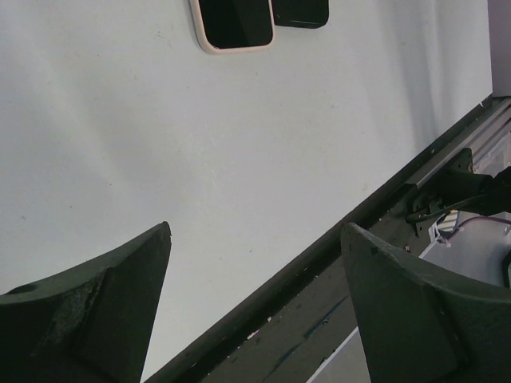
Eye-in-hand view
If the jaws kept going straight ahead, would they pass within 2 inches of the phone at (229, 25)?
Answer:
Yes
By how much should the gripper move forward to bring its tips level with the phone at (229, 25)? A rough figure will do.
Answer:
8 inches
